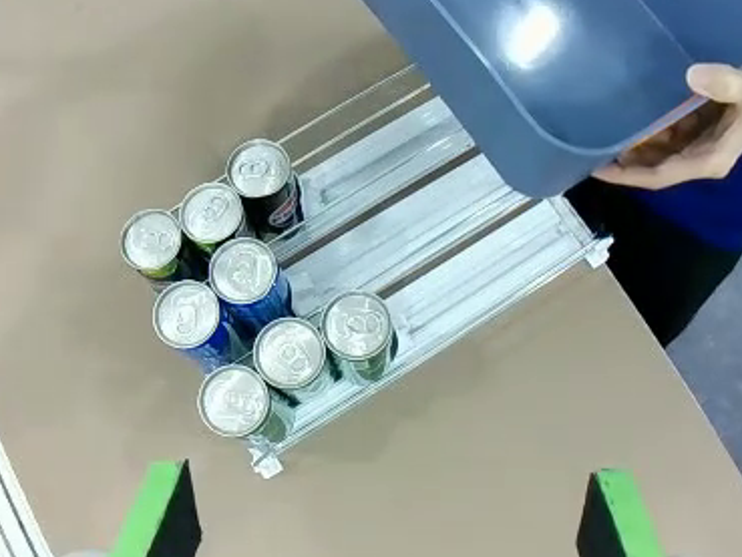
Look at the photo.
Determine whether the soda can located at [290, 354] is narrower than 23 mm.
No.
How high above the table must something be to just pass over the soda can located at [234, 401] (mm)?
141 mm.
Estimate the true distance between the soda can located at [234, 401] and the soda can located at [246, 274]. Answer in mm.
94 mm.
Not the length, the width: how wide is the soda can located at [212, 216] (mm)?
49 mm.
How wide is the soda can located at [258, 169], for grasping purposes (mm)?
45 mm.
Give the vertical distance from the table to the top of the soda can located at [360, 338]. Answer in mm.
141 mm.
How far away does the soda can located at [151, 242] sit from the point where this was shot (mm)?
559 mm.
